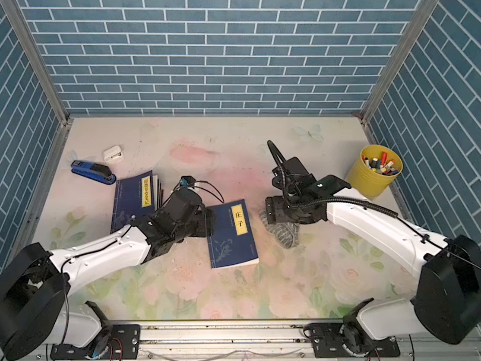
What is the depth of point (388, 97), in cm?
114.8
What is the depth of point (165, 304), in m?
0.81
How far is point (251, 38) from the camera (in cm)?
101.4
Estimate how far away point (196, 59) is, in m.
1.08
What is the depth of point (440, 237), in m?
0.47
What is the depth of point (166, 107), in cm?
124.6
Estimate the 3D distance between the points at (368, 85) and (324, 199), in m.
0.77
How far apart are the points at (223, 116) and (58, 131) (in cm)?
65.1
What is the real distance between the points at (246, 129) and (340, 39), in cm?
43.7
